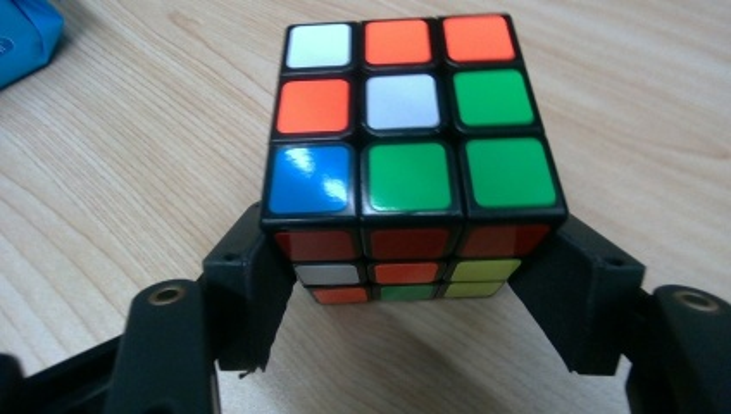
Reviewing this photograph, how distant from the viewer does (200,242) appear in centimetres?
12.9

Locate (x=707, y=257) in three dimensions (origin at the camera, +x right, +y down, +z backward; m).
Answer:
(0.106, 0.016, -0.115)

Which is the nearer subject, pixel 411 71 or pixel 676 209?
pixel 411 71

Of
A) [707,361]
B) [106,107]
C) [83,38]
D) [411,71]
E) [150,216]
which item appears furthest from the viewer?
[83,38]

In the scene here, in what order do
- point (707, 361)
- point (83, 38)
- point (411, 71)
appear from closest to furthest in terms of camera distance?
point (707, 361) < point (411, 71) < point (83, 38)

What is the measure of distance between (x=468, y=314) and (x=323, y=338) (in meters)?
0.044

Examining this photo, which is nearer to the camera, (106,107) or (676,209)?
(676,209)

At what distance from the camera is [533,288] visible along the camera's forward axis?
8.1cm

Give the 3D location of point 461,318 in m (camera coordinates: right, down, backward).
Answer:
(0.029, 0.033, -0.112)

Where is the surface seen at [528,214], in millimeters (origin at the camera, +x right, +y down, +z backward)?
(28, 1, -63)

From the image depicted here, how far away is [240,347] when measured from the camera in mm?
69

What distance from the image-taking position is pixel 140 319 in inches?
2.27

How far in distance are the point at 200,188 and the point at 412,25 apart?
3.85 inches

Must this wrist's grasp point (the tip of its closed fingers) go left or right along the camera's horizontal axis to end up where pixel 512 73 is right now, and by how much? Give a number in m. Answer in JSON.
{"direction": "right", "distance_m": 0.021}

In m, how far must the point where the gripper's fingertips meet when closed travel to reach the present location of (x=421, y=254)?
0.038

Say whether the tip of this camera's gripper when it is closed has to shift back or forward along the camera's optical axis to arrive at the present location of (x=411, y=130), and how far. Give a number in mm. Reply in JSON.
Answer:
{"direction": "back", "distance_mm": 41}

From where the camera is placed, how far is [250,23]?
183mm

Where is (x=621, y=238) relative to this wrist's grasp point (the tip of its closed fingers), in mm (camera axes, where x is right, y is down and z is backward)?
(73, 4, -7)

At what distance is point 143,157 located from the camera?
14.8 cm

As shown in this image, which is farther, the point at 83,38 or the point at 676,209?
the point at 83,38

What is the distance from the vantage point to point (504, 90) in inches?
2.91

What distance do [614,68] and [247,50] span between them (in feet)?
0.524

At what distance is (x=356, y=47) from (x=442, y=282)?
0.187 ft

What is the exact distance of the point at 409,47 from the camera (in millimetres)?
80

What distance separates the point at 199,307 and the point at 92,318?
0.087m

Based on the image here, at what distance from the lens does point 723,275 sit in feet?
0.367

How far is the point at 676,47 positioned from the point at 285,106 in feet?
0.570
